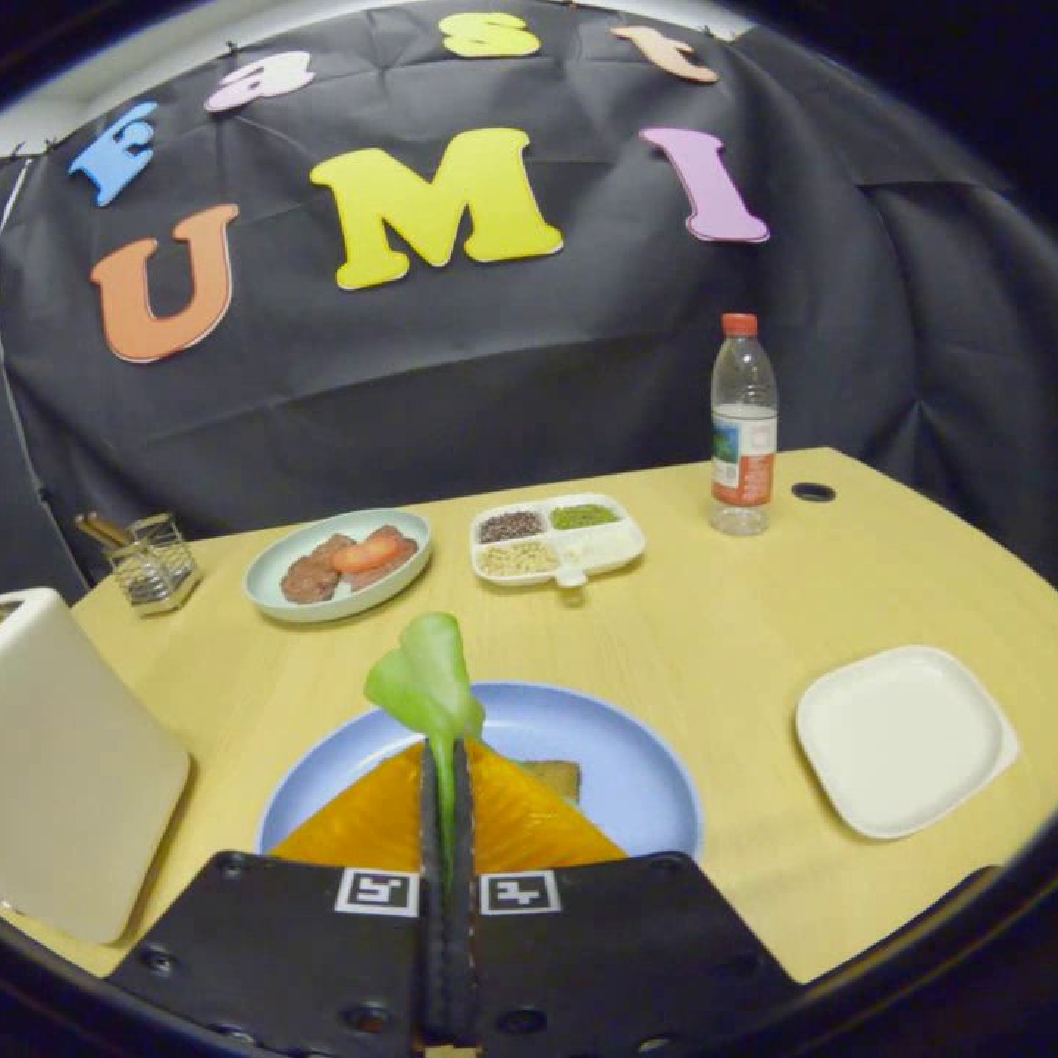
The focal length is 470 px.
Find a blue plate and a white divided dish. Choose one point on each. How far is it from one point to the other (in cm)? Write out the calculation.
Blue plate: at (629, 772), depth: about 19.1 cm
White divided dish: at (607, 556), depth: about 39.7 cm
Offset across the image: about 12.0 cm
Depth offset = 39.7 - 19.1 = 20.6 cm
Distance = sqrt(offset across the image^2 + depth offset^2) = sqrt(12.0^2 + 20.6^2) = 23.8 cm
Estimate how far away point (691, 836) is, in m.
0.136
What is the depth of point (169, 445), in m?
0.700
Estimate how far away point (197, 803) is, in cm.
20.7
